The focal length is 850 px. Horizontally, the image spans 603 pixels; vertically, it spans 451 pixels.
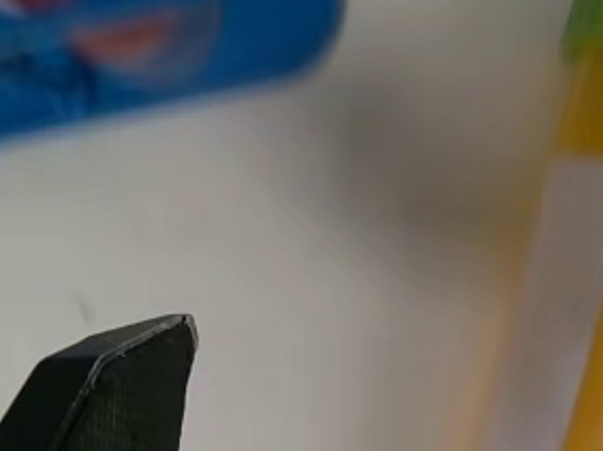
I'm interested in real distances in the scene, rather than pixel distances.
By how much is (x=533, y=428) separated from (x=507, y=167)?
0.05m

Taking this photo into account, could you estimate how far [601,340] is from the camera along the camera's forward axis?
5.00 inches

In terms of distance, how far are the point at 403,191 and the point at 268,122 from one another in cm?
2.9

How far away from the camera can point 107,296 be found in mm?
170

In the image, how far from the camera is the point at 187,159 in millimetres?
168

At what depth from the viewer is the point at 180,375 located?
102 mm

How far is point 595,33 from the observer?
133 mm

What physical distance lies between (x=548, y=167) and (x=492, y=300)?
0.085ft

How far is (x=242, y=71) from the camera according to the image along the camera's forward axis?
0.536 feet

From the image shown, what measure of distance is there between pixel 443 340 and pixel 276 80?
0.190 ft

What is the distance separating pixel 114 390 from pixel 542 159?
9.7 cm

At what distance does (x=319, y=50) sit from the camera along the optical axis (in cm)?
16.2

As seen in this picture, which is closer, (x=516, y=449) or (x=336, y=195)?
(x=516, y=449)

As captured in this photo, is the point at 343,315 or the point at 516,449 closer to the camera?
the point at 516,449

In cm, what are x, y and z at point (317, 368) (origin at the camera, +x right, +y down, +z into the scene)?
(0.3, 2.7, 16.0)

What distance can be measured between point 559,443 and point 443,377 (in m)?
0.03

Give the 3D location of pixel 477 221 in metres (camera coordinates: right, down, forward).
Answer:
(0.033, -0.001, 0.154)

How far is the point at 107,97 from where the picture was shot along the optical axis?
0.556 feet

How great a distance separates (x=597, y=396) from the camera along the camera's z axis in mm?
127

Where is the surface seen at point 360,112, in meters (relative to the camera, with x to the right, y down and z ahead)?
(0.011, -0.021, 0.161)
